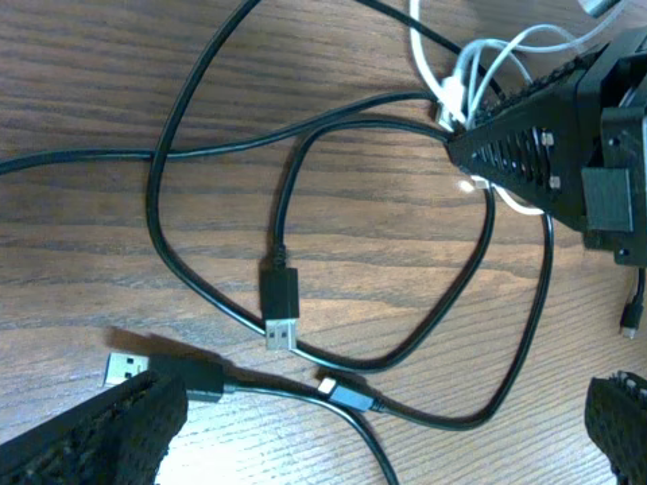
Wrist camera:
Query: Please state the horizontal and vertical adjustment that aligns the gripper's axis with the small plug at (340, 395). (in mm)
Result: Left by 22 millimetres, down by 77 millimetres
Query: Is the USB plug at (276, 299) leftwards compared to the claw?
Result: Yes
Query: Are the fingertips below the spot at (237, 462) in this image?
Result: No
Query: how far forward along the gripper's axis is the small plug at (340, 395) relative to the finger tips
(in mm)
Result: 77 millimetres
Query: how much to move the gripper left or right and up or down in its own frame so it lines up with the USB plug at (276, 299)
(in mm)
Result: Left by 47 millimetres, down by 30 millimetres
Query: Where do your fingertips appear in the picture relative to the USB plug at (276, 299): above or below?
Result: Below
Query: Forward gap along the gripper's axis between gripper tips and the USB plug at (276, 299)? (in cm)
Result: 8 centimetres
